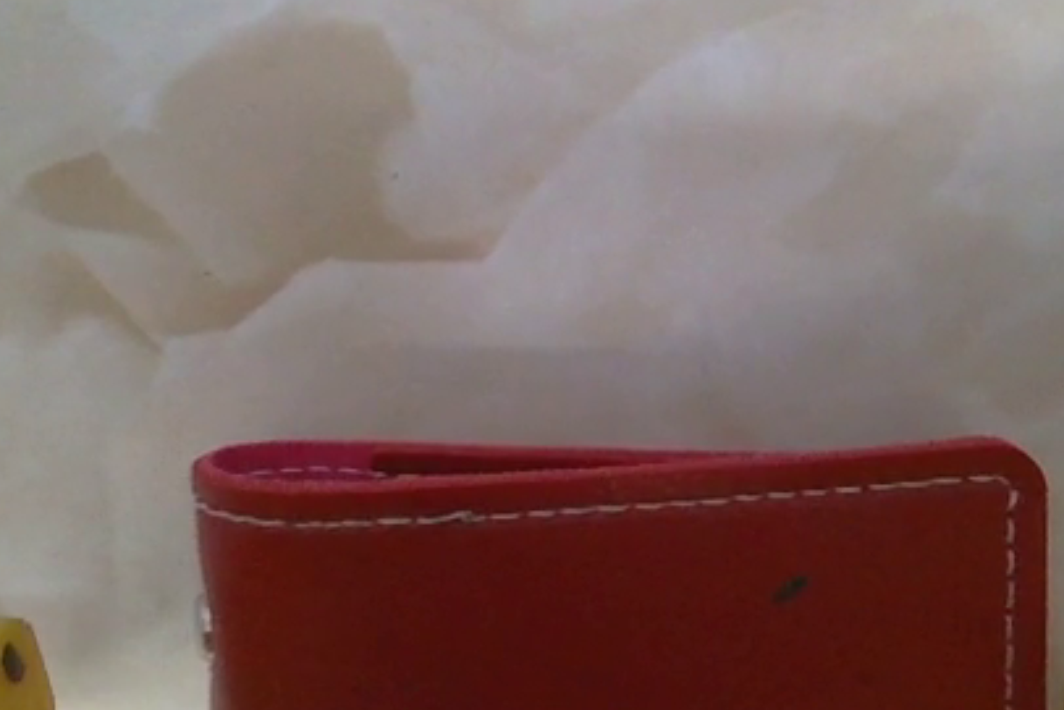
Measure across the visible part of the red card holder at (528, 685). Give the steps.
Real span ≈ 7.3 cm
Edge pixels: (213, 681), (1044, 681)
Span in pixels = 1044 - 213 = 831 px
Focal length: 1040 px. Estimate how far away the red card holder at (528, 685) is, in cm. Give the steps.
Distance = focal length * real span / span in pixels = 1040 * 7.3 / 831 = 9.1 cm
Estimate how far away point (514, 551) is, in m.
0.086
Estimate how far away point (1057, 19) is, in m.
0.095
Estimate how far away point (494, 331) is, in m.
0.102
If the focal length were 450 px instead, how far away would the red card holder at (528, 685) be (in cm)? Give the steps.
Distance = focal length * real span / span in pixels = 450 * 7.3 / 831 = 4.0 cm
